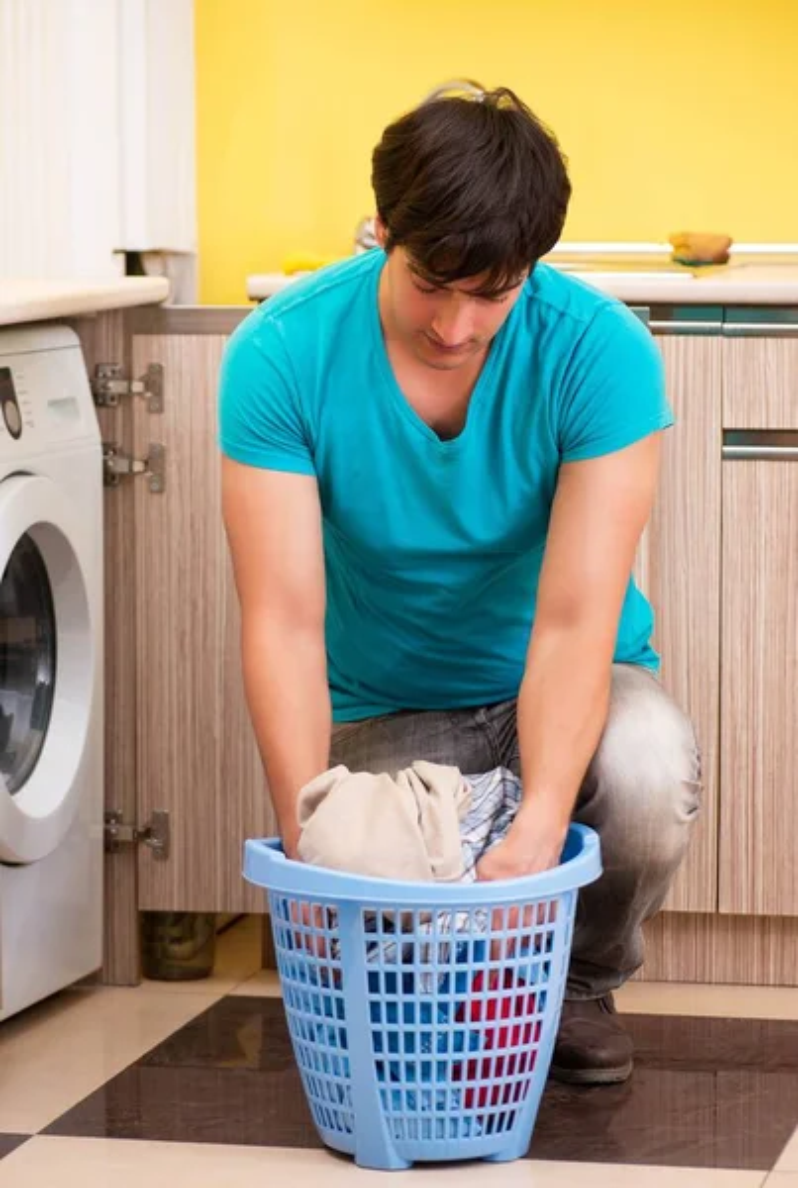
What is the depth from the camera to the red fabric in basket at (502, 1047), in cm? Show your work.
Opposite edges: (502, 970), (493, 1106)
Actual size parallel to the image plane: about 14.4 cm
Size in the image = sqrt((502 - 493)^2 + (1106 - 970)^2) = 136 px
Focal length: about 3660 px
Distance from the camera = focal length * actual size / size in the image = 3660 * 14.4 / 136 = 387.5 cm
